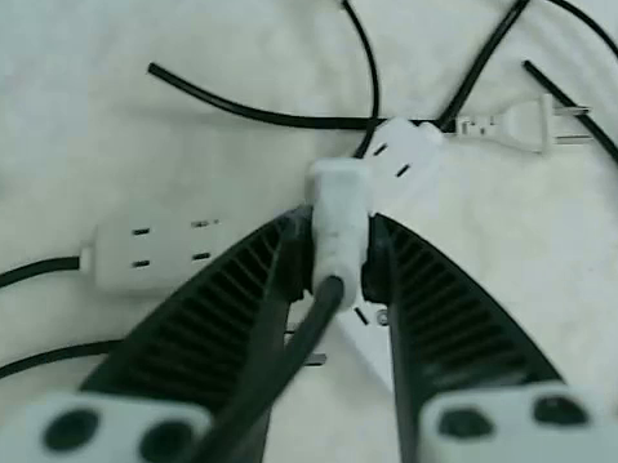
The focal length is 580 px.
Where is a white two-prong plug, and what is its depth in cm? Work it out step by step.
Position in the image: (524, 125)
Endpoints: (516, 100), (529, 152)
Size in pixels = √((529 - 516)² + (152 - 100)²) = 54 px
Actual size ≈ 2.1 cm
Distance from the camera = focal length × actual size / size in pixels = 580 × 2.1 / 54 = 22.6 cm
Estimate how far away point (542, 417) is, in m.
0.076
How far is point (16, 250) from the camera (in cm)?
22.7
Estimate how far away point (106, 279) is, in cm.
22.2
